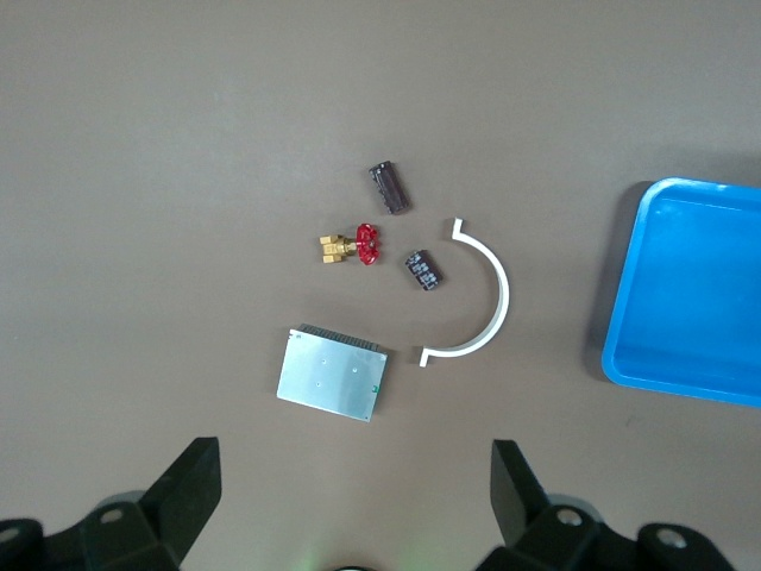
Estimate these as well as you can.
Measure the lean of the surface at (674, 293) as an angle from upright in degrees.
90 degrees

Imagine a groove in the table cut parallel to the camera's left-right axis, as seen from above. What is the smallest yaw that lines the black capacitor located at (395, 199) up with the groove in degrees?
64 degrees

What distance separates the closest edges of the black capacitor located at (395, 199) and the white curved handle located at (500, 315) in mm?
60 millimeters

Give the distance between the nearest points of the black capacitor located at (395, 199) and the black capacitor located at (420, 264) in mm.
53 millimeters

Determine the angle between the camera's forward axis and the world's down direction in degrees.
11 degrees

